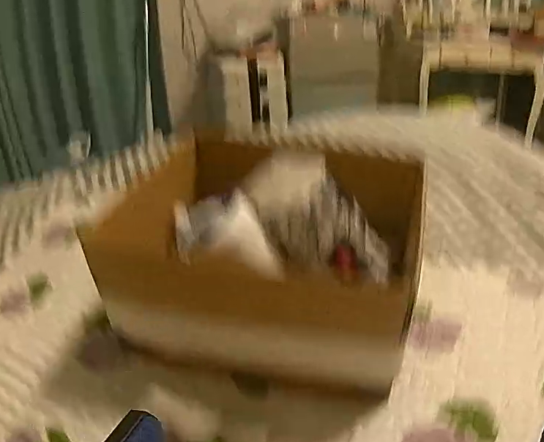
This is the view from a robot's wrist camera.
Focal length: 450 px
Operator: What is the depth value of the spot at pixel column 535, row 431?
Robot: 23.1 centimeters
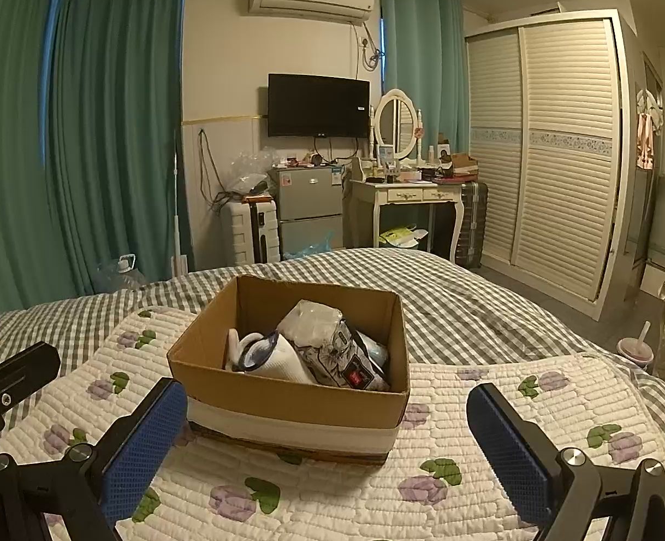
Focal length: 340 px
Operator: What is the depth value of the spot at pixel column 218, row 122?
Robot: 192.1 centimeters
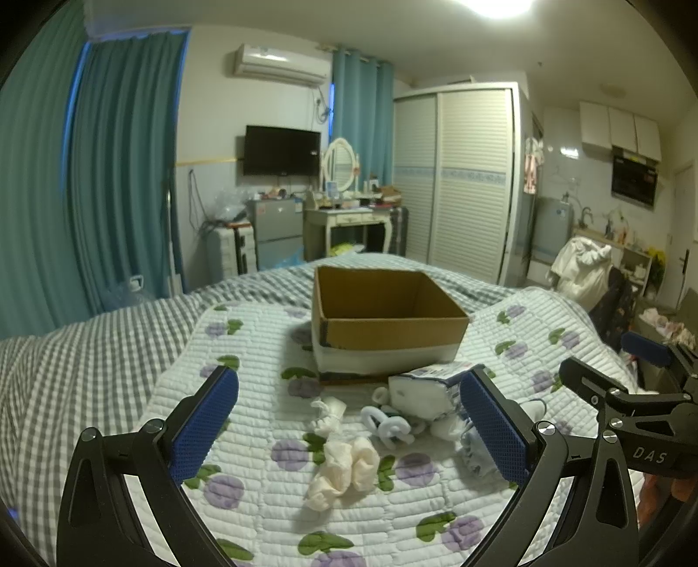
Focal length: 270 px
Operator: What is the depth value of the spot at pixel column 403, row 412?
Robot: 28.9 centimeters
